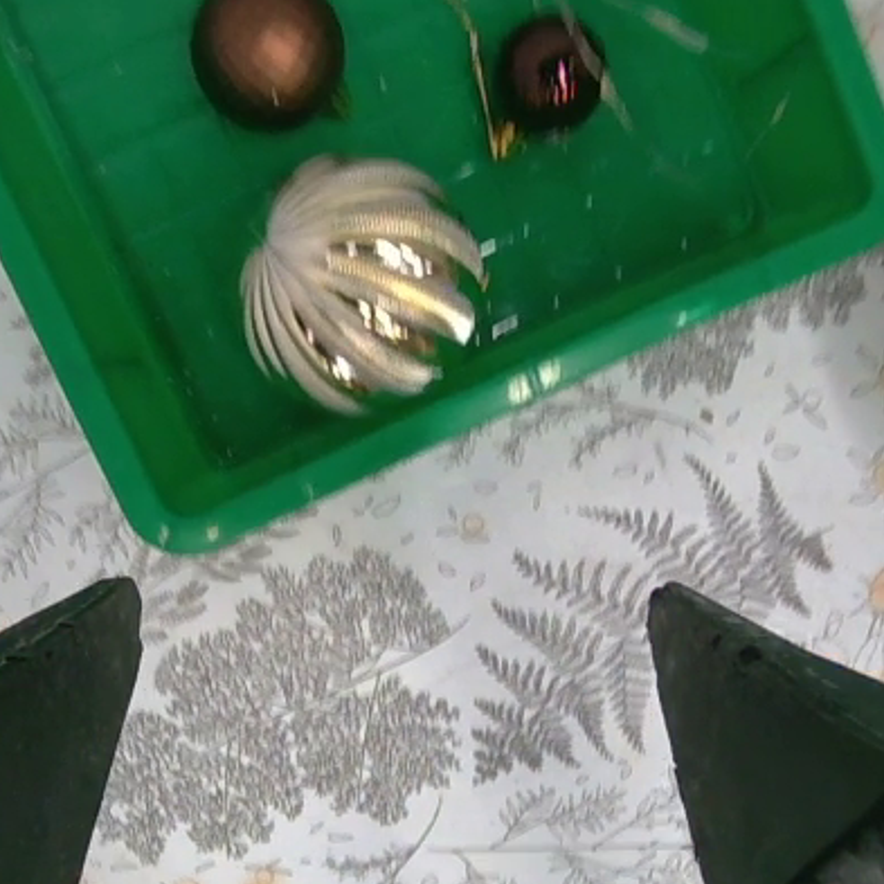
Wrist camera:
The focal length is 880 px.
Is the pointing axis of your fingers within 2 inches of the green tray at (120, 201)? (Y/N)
N
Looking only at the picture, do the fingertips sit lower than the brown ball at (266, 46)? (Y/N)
Y
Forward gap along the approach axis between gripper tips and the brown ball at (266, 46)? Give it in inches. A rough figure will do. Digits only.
7
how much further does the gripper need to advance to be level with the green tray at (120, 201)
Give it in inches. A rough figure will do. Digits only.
7
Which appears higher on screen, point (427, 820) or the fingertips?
the fingertips
